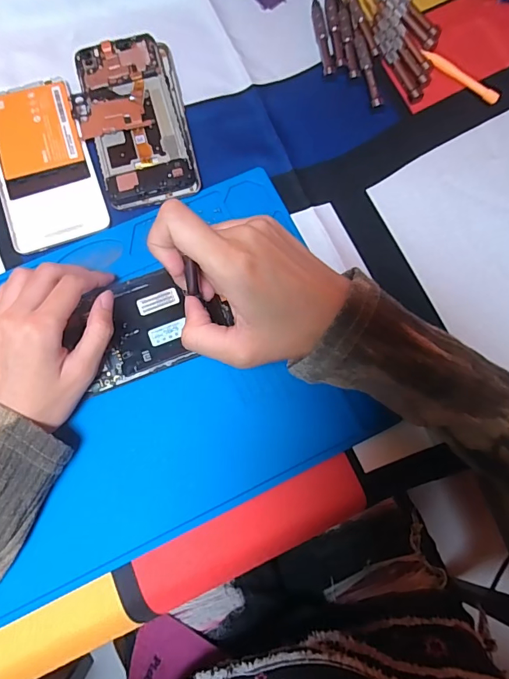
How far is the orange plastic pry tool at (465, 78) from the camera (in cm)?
37.4
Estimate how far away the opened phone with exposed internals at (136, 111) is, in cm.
35.3
